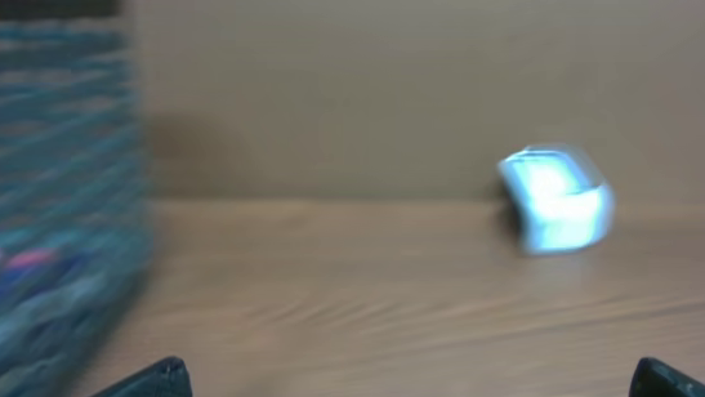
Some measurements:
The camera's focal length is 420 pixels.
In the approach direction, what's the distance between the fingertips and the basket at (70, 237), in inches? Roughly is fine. 7 inches.
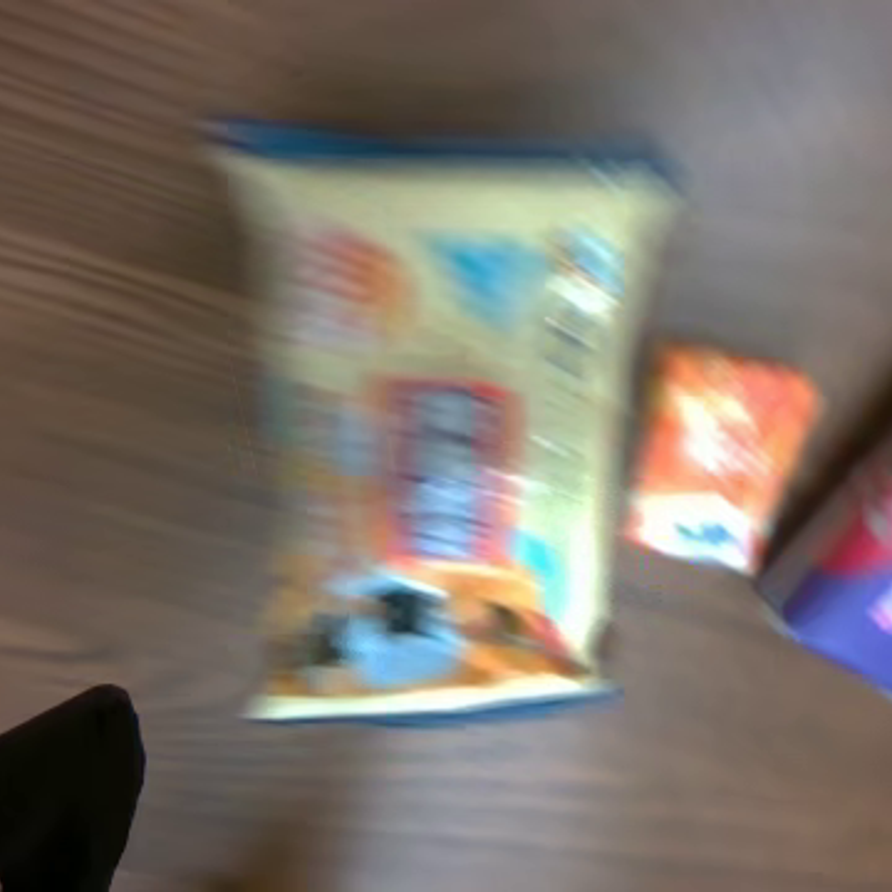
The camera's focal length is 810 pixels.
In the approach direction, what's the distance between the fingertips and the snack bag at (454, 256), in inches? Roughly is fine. 7 inches.
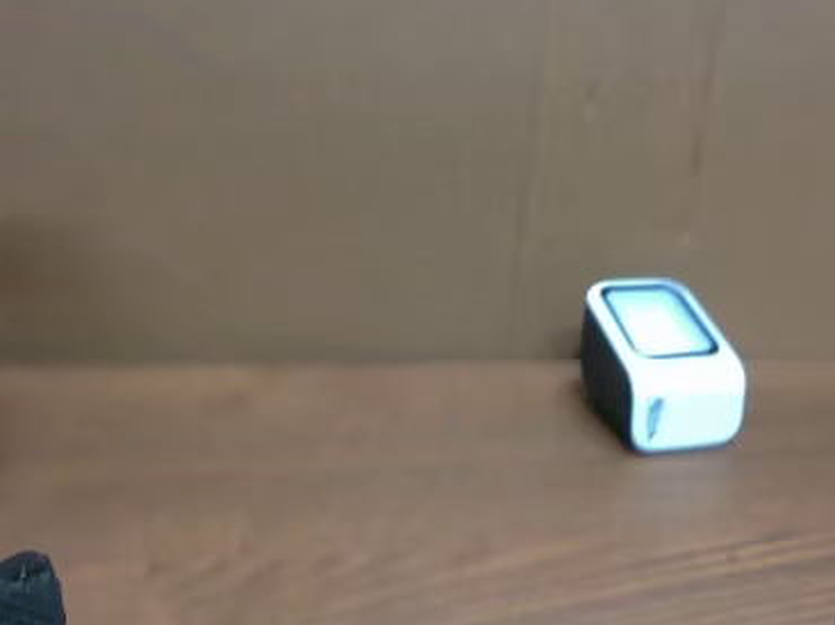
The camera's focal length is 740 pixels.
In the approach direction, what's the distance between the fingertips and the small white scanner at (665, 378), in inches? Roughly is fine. 15 inches.
